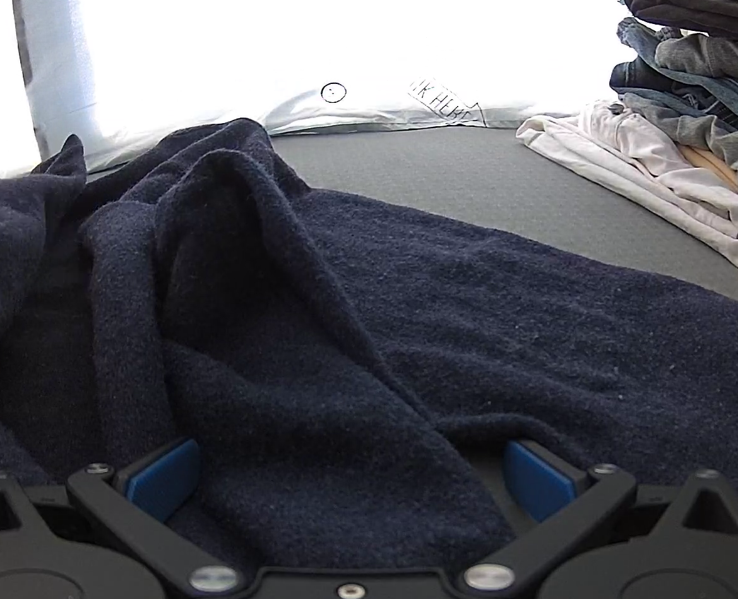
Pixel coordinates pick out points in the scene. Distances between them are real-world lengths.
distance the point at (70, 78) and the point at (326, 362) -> About 498 millimetres.
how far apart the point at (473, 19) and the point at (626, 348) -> About 458 millimetres.
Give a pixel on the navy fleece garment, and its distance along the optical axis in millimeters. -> (410, 293), 221 millimetres
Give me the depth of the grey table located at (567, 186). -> About 372 millimetres.
